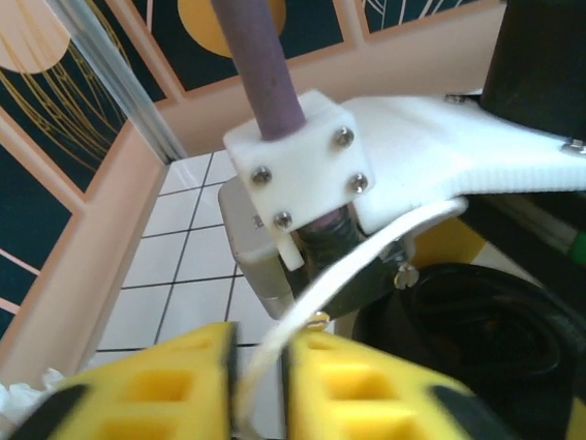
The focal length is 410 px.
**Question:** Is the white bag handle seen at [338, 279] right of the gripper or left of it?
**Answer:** From what I can see, right.

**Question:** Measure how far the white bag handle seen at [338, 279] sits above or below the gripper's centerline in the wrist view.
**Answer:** The white bag handle seen at [338, 279] is 2.3cm up.

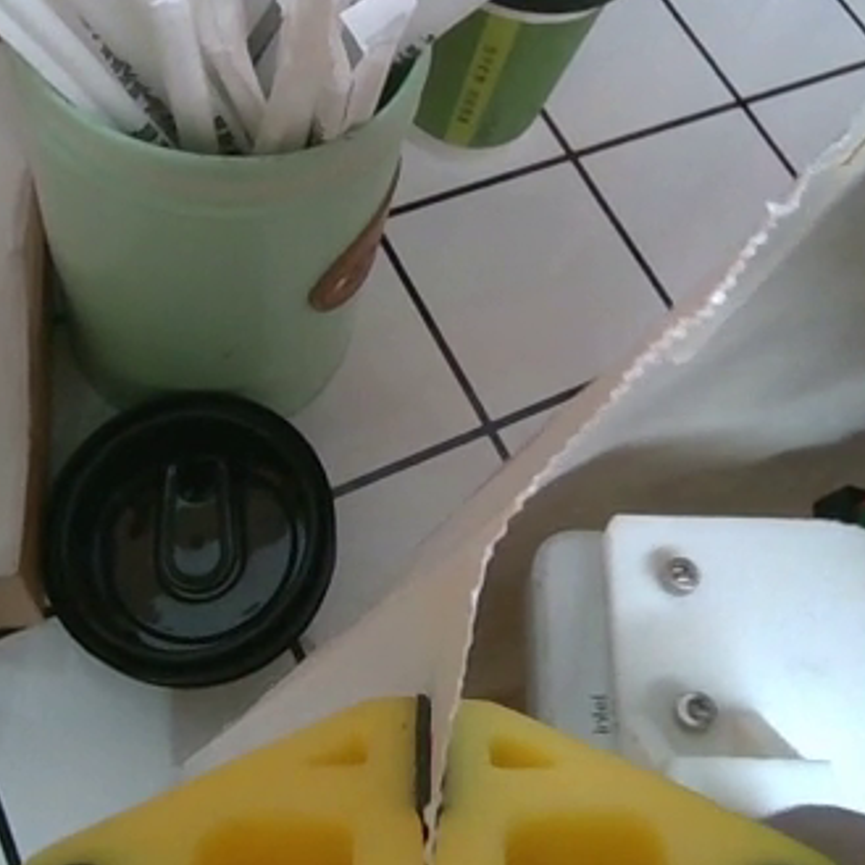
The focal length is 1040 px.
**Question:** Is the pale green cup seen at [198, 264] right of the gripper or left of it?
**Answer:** From what I can see, left.

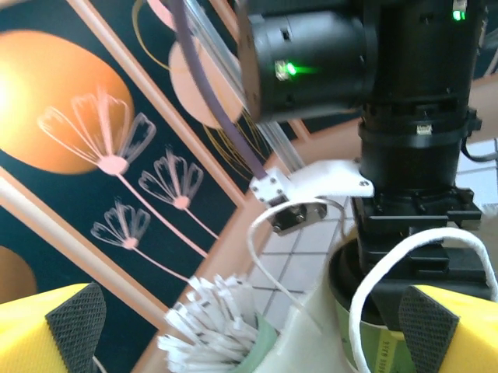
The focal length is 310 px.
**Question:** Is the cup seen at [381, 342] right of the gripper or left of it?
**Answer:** From what I can see, right.

